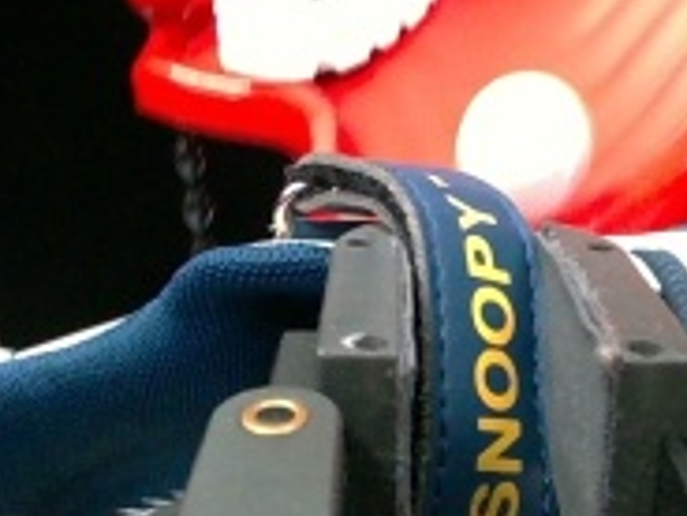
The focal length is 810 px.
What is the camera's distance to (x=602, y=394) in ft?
0.26

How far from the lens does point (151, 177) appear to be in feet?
4.50

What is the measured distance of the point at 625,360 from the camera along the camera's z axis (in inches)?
3.03

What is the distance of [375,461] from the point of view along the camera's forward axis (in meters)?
0.08

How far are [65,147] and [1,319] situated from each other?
30.8cm

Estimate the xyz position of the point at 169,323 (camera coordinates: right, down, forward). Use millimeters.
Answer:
(-31, 12, 148)

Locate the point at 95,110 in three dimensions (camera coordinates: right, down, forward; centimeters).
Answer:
(-38.4, -23.1, 128.0)

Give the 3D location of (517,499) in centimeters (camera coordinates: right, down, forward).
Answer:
(2.1, 3.0, 10.0)

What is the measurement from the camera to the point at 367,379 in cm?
8.1

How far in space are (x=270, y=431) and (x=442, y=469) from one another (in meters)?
0.03

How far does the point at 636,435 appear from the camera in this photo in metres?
0.08

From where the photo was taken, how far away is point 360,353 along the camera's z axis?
8.1 cm

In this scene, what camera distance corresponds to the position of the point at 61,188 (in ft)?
4.30

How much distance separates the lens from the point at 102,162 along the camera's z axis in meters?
1.32
